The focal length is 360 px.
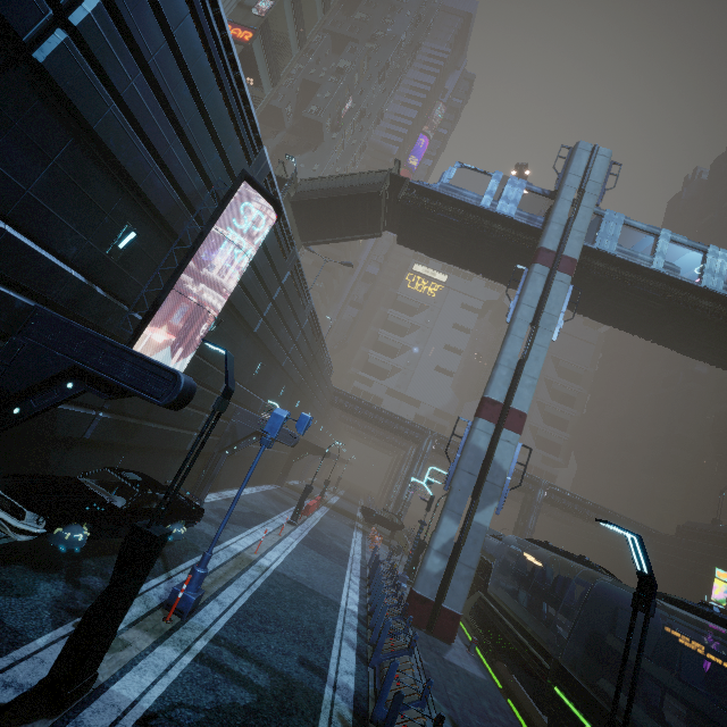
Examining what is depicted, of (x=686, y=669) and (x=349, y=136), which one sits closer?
(x=686, y=669)

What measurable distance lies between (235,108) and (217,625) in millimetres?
14140

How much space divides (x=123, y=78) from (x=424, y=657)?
1785cm

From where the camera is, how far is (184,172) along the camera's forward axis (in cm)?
948

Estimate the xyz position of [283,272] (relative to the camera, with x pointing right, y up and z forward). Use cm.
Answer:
(-386, 441, 1753)

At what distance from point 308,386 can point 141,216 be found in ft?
77.1

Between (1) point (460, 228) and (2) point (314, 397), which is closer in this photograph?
(1) point (460, 228)

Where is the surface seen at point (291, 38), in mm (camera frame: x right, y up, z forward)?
(-7404, 33406, 37312)

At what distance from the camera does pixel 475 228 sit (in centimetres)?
2189

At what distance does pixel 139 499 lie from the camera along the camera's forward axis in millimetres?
10625

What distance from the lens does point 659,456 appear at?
60094mm

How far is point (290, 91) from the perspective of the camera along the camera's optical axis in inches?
1928

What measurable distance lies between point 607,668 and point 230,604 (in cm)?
1091

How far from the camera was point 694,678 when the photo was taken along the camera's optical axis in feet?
25.5

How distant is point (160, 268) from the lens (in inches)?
392

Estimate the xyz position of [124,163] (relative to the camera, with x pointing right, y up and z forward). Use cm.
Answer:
(-517, 433, 786)

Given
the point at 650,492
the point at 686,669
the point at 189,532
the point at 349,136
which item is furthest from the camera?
the point at 650,492

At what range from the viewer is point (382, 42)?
5569cm

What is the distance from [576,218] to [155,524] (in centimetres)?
2337

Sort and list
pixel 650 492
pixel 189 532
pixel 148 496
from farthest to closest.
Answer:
pixel 650 492 → pixel 189 532 → pixel 148 496

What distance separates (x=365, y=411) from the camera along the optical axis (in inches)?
1724

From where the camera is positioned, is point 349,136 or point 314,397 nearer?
point 314,397

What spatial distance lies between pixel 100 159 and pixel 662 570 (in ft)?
175
